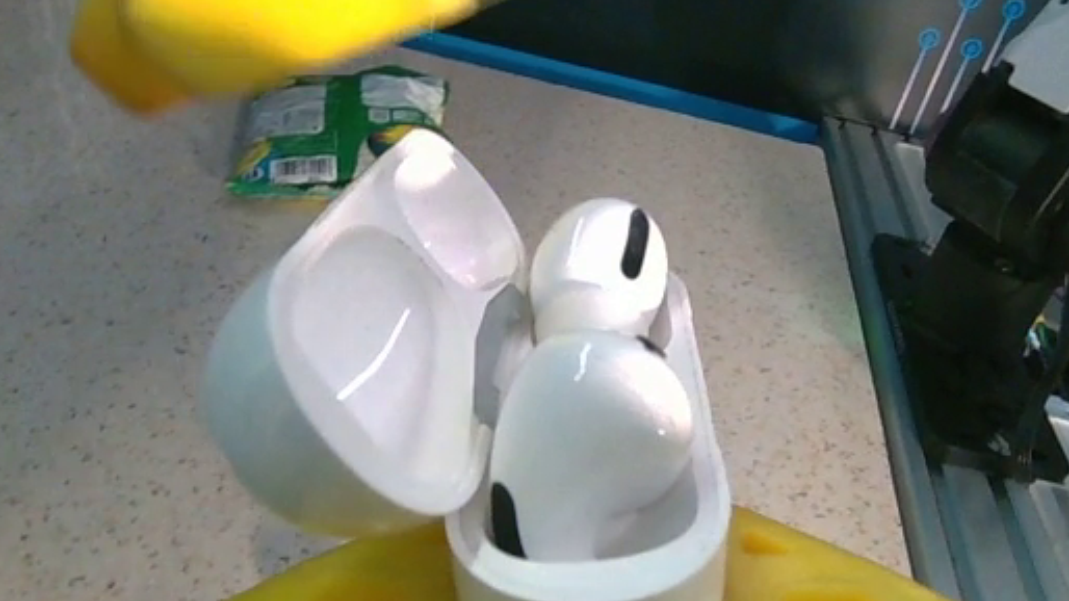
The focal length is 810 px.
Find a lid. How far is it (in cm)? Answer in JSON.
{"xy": [350, 383], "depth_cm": 5.4}
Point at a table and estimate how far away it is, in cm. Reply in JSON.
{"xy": [67, 279], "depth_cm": 37.2}
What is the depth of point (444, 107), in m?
0.558
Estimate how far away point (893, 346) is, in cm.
44.8
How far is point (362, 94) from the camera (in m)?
0.511
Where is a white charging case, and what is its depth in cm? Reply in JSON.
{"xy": [591, 581], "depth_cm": 5.3}
